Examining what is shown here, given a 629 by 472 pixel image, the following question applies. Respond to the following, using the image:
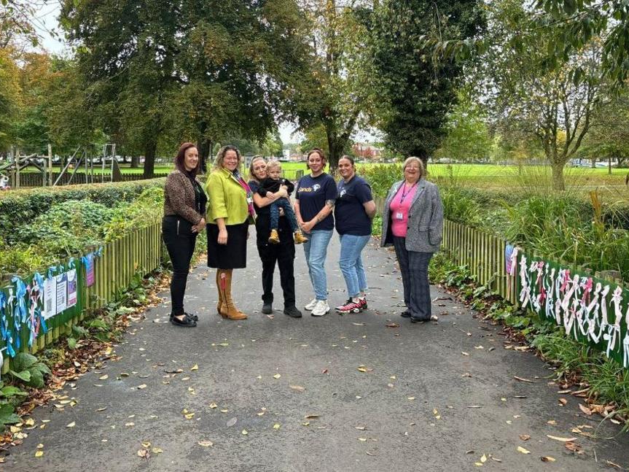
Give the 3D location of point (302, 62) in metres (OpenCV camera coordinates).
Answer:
(-0.67, -9.19, 32.34)

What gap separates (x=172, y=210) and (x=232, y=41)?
79.7ft

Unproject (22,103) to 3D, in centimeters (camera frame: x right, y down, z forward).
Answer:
(-2286, -1034, 4722)

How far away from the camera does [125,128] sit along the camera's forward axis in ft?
100

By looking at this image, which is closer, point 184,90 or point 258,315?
point 258,315

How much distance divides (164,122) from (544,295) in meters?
25.0

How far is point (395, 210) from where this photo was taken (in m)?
6.91

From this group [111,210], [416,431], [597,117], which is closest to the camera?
[416,431]

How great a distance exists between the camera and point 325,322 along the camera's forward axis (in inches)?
267

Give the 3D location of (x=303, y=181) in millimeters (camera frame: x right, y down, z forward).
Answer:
(-131, -646, 7210)

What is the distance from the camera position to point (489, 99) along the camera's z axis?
66.9ft

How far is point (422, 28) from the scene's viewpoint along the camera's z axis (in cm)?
1451

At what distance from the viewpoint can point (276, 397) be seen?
14.9ft

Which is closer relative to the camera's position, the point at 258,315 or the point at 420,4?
the point at 258,315

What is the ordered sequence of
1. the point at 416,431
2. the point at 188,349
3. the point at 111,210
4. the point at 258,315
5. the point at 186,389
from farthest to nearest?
1. the point at 111,210
2. the point at 258,315
3. the point at 188,349
4. the point at 186,389
5. the point at 416,431

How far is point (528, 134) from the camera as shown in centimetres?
2761

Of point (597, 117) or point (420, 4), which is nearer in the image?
point (420, 4)

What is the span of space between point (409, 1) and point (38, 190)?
9357mm

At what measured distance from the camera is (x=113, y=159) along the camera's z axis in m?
31.5

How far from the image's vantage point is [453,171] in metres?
15.1

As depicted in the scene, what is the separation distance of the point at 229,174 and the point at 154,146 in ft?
99.9

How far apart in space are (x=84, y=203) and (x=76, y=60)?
26.6m

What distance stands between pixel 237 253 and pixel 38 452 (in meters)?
3.29
